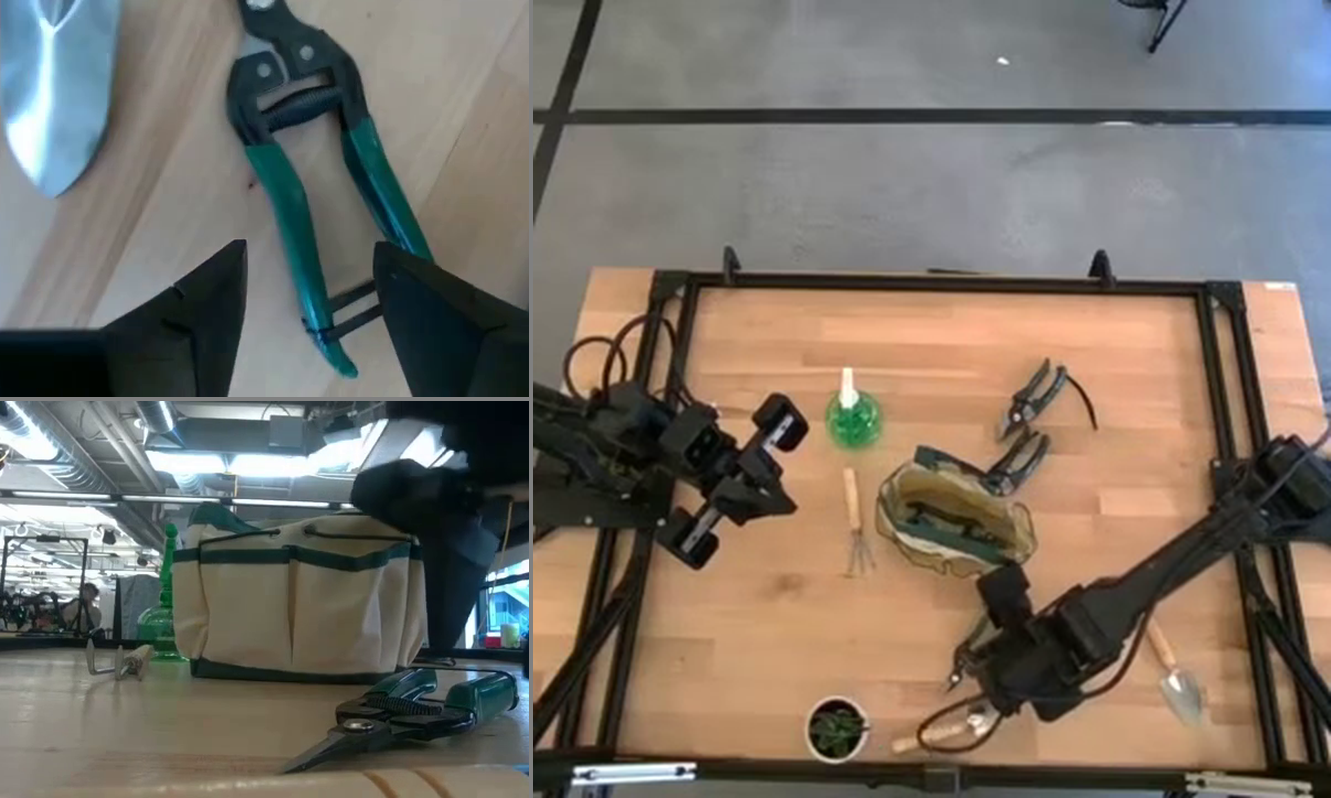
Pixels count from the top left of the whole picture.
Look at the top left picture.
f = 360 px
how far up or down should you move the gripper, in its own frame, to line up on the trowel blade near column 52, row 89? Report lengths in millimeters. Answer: 48 up
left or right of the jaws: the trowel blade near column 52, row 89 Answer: left
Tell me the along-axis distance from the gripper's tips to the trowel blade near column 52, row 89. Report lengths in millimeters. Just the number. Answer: 12
